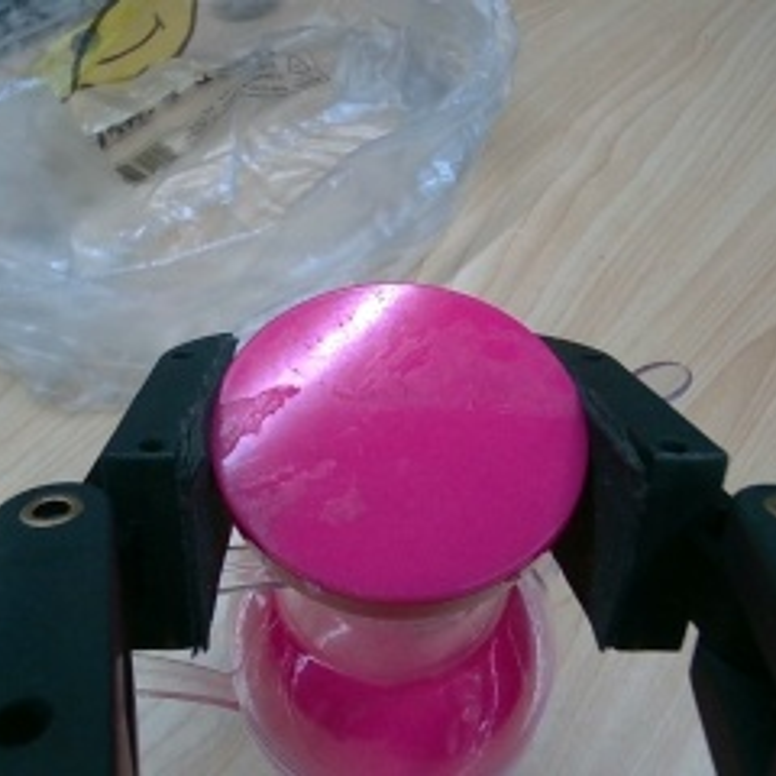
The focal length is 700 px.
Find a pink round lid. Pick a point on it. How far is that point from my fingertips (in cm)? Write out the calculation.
Where the fingertips would meet: pixel (386, 400), depth ~ 11.2 cm
Pink round lid: pixel (396, 441), depth ~ 8.4 cm
Ahead = object depth - fingertip depth = 8.4 - 11.2 = -2.8 cm
Right of the fingertips ~ -0.1 cm
Down from the fingertips ~ 0.4 cm
Straight-line distance = sqrt(ahead**2 + right**2 + down**2) = sqrt((-2.8)**2 + (-0.1)**2 + 0.4**2) = 2.8 cm
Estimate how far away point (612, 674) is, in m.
0.203
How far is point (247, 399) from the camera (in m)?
0.089
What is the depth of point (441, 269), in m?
0.312
